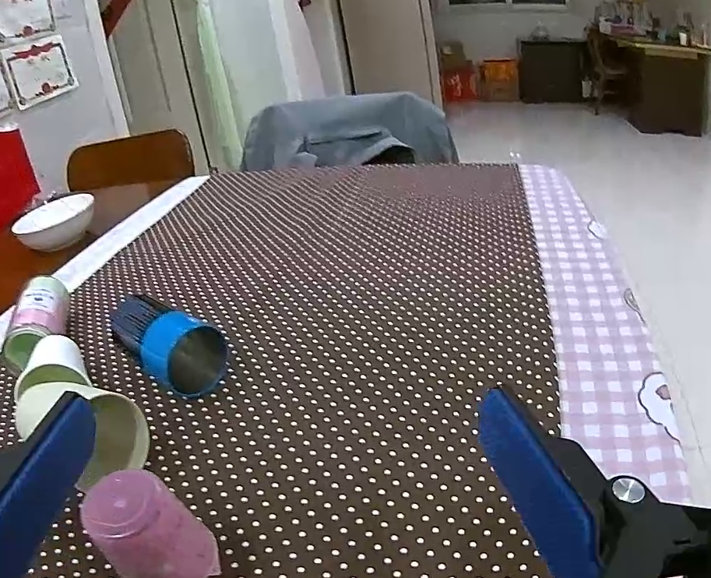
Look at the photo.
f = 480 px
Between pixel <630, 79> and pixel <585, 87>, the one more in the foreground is pixel <630, 79>.
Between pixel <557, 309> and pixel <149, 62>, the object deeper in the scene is pixel <149, 62>.
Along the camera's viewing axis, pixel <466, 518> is 28 cm out.
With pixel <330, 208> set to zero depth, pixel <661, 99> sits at 227 cm.
